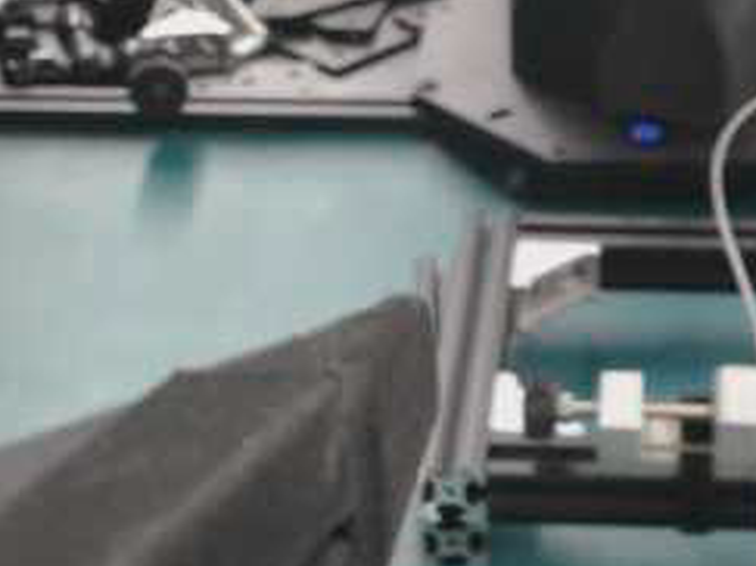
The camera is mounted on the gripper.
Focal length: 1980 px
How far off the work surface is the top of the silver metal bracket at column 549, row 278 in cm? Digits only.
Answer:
3.8
